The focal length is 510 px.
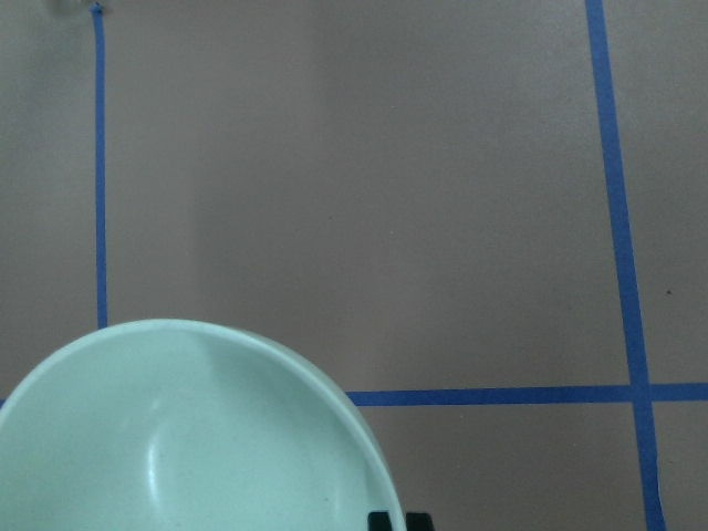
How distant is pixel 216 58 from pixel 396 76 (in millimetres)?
157

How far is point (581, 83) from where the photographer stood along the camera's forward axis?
32.7cm

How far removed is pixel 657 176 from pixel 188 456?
0.981 feet

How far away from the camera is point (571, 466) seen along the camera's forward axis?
1.013 ft

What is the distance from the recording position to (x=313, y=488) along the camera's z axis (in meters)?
0.187

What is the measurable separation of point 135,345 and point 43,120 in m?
0.394

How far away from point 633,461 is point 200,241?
1.095ft

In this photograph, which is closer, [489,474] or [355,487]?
[355,487]

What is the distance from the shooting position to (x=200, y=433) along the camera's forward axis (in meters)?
0.193

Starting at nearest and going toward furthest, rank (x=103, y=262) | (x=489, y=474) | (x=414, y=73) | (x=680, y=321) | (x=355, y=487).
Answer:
(x=355, y=487), (x=680, y=321), (x=489, y=474), (x=414, y=73), (x=103, y=262)

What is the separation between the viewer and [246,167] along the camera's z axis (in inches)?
15.82

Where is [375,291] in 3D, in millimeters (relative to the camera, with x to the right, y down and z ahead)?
(16, 18, 358)

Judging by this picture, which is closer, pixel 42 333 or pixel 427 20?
pixel 427 20

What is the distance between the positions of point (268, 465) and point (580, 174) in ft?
0.839

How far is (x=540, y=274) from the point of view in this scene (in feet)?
1.066

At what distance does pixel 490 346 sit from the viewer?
0.330 metres

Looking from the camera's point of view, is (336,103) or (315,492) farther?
(336,103)

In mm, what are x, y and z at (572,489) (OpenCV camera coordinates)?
(132, 135, 307)

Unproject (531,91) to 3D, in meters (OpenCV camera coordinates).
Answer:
(0.118, -0.115, 0.337)

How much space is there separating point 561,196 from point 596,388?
120mm

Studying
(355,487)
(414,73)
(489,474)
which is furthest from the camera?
(414,73)

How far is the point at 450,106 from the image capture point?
0.354 metres

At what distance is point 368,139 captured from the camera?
37.1 cm
